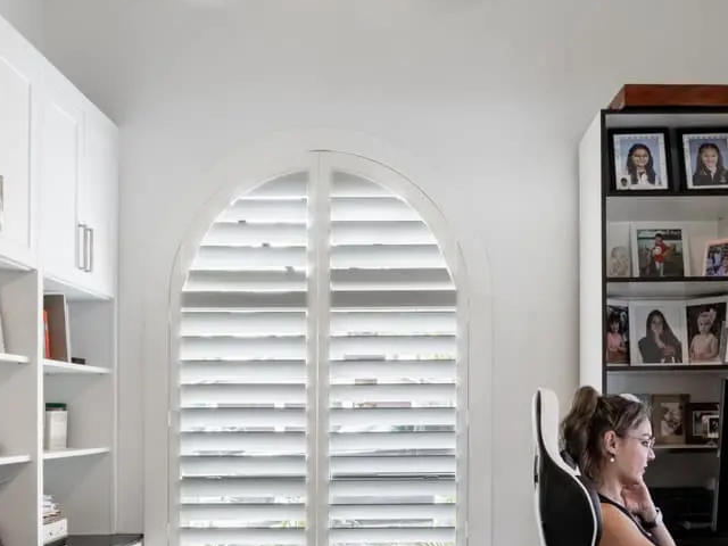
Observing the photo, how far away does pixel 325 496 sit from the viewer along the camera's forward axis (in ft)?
14.8

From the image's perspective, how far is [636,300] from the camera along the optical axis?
4.43 m

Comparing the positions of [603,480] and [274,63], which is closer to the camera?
[603,480]

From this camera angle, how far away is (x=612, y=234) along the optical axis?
14.6 feet

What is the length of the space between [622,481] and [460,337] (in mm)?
1559

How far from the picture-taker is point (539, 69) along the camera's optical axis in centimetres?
480

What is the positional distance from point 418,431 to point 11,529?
1787 mm

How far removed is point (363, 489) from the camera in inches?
179

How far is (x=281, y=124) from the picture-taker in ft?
15.5

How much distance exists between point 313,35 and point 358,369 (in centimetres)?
148

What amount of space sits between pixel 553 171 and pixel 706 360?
102 cm

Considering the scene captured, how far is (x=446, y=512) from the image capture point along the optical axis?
456cm

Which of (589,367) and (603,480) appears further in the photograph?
(589,367)

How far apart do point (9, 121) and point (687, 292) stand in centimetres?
266

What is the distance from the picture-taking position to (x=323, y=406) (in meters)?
4.55

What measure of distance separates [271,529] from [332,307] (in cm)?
98

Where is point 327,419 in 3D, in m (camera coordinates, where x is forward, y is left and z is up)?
(4.55, 0.16, -0.62)

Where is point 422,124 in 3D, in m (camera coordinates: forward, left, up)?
(4.77, -0.25, 0.64)

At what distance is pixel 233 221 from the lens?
4677 mm

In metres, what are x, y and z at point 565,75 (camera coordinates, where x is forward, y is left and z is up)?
(4.79, -0.86, 0.84)
